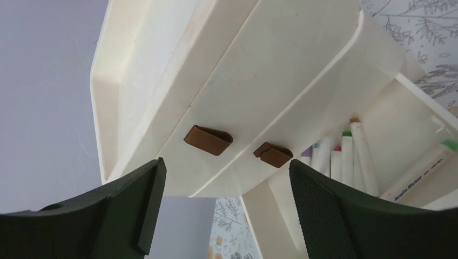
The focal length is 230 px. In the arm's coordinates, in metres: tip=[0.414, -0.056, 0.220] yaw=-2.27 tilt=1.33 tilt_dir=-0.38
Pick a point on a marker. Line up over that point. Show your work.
Marker: pixel (435, 158)
Where the gripper would land: (363, 181)
Offset right in the picture ≈ 0.071 m
Offset up in the picture ≈ 0.015 m
Picture right, in the arm's axes = (cos(yaw), sin(yaw)) = (cos(-2.27), sin(-2.27)) = (-0.644, -0.765)
Picture up, in the arm's axes = (-sin(yaw), cos(yaw)) = (0.765, -0.644)
Move = offset right × picture right + offset up × picture up = 0.071 × (-0.644, -0.765) + 0.015 × (0.765, -0.644) = (-0.034, -0.064) m
New position = tip + move = (0.414, -0.056) + (-0.034, -0.064) = (0.380, -0.120) m
Distance to move = √((-0.034)² + (-0.064)²) = 0.072 m
Lined up already (within 0.02 m)? 0.072 ≥ 0.02, so no
